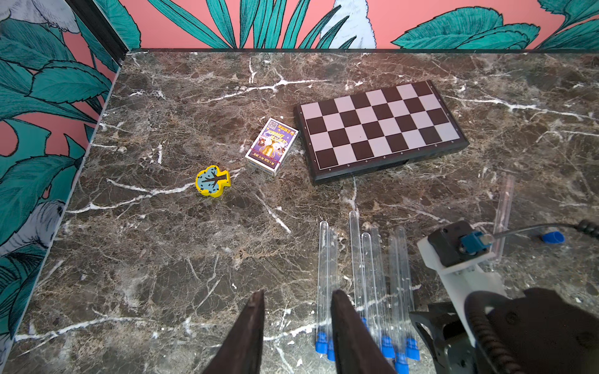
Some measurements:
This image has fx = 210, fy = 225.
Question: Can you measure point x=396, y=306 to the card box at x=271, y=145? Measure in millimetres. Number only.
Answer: 299

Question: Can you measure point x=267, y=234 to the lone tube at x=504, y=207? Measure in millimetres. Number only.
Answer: 396

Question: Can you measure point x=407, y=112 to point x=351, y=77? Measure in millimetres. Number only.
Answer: 142

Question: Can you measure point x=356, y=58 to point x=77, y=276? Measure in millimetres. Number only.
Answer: 625

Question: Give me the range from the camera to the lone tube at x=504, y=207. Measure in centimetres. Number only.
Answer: 35.2

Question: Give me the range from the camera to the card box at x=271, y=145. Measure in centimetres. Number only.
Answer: 36.8

